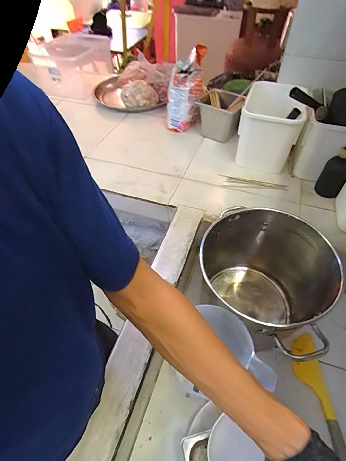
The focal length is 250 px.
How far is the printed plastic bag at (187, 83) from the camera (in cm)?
103.7
